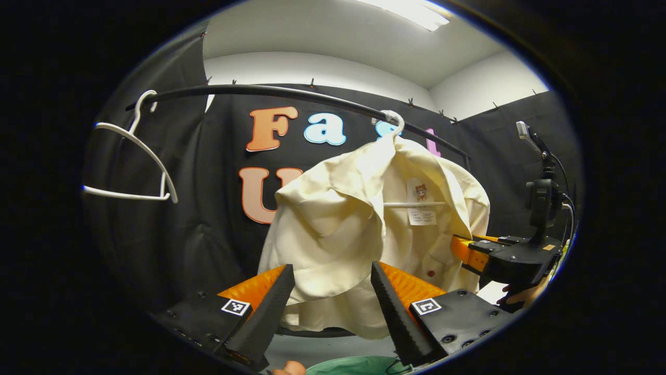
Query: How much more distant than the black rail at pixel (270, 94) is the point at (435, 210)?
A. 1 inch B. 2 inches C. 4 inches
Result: B.
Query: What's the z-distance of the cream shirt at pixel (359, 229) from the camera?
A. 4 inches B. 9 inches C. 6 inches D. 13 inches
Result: B.
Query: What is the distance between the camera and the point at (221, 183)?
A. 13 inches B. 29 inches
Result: B.
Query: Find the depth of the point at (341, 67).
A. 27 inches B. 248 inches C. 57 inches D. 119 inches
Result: C.
